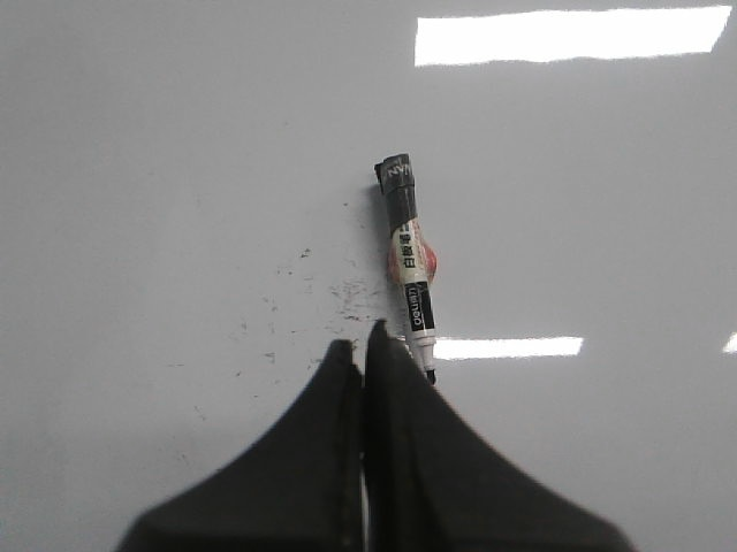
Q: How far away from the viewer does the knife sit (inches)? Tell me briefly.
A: I can't spot any knife.
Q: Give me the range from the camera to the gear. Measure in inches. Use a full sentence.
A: I can't answer that: there isn't a gear in the photo.
Q: What's the camera depth reading for the white marker (inches)? Use a full sentence.
A: Measured from the camera, the white marker is 13.0 inches away.
Q: What's the distance from my viewpoint to the point at 666,175 (inches)? Use a full sentence.
A: In this image, the depth of the point at 666,175 is roughly 14.7 inches.
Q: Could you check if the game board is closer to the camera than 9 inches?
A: I don't see the game board anywhere in the frame.
Q: Under 30 inches from the camera, the point at 50,381?
A: yes
